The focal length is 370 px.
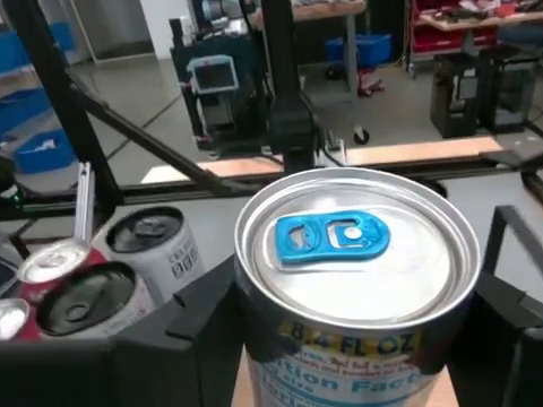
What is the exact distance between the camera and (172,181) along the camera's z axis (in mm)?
734

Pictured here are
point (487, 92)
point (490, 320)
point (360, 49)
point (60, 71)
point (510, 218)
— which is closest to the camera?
point (490, 320)

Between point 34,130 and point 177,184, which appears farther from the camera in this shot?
point 34,130

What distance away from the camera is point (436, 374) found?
3.12 inches

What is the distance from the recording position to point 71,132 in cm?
62.8

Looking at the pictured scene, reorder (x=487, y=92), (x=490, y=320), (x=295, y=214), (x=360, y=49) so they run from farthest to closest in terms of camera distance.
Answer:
(x=360, y=49)
(x=487, y=92)
(x=295, y=214)
(x=490, y=320)

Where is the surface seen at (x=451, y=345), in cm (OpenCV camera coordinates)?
(3.9, 3.1, 7.6)

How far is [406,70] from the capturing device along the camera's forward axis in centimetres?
443.3

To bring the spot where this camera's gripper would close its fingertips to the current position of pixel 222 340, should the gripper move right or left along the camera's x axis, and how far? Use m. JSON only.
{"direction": "left", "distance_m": 0.026}

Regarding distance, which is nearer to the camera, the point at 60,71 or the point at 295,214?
the point at 295,214

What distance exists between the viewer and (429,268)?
2.96 inches

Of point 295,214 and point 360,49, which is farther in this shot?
point 360,49

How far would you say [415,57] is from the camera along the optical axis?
156.80 inches

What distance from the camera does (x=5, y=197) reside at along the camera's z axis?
2.415ft

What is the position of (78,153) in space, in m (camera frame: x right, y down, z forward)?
(-0.334, -0.087, 0.647)

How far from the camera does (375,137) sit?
2.901 m

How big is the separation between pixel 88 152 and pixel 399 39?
430.0 cm

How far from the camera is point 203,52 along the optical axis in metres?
2.537

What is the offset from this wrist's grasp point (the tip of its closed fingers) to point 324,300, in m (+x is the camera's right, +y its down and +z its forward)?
(-0.006, 0.000, -0.038)

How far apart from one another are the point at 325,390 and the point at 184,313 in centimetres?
3.3

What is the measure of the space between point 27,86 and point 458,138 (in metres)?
4.403

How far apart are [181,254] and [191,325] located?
19.5cm

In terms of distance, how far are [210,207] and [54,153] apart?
10.566 ft

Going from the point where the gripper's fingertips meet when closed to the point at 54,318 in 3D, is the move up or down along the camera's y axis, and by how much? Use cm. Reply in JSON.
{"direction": "down", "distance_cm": 4.2}

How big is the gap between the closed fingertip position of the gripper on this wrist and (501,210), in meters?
0.197

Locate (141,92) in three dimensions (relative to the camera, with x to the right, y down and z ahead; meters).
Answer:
(-1.721, -1.486, 4.955)

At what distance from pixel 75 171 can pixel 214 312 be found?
356.5 cm
